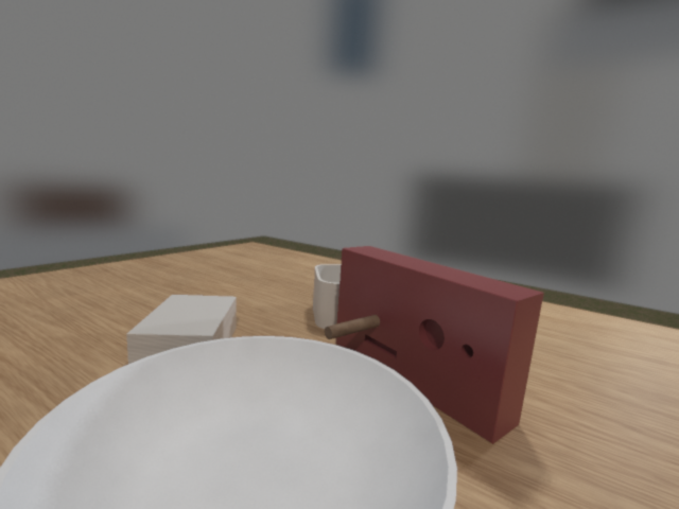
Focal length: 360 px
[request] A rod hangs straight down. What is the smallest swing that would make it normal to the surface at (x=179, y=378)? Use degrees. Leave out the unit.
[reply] 50
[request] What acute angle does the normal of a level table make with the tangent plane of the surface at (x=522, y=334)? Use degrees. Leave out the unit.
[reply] 0
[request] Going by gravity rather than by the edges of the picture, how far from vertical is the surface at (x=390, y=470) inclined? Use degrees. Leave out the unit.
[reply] 53
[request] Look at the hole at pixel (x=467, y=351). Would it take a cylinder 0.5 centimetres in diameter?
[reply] yes
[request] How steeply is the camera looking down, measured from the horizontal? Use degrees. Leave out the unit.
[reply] 12
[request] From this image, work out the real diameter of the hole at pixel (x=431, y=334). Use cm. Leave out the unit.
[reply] 2.0
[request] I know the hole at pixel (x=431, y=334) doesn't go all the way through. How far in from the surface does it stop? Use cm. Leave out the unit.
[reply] 0.7
